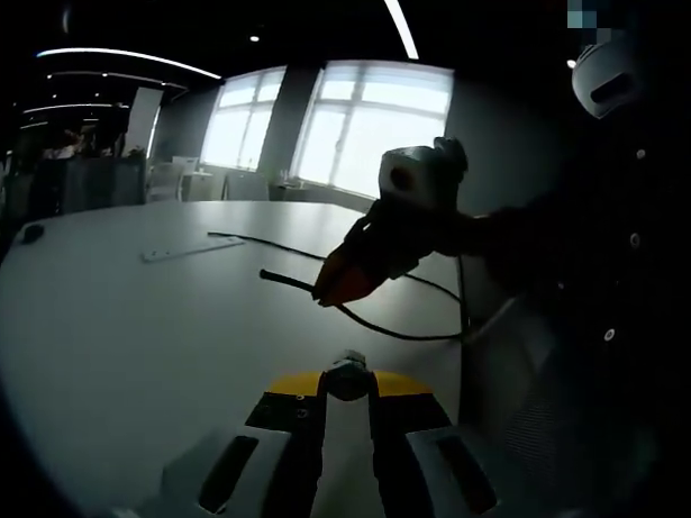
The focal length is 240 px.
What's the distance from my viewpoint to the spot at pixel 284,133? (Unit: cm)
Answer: 290.8 cm
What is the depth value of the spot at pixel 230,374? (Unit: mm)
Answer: 211 mm
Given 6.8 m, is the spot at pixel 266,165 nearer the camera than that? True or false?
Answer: true
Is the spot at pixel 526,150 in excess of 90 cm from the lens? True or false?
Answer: true
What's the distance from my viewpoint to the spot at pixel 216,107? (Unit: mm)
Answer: 3460 mm
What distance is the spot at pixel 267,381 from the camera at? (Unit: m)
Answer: 0.220 m
